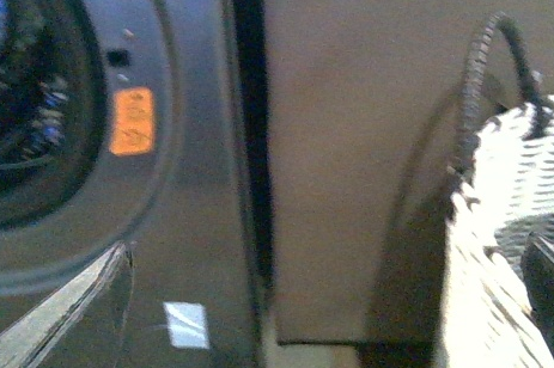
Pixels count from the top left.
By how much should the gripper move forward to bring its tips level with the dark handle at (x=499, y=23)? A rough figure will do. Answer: 9 inches
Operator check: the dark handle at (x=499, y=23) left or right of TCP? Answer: Right
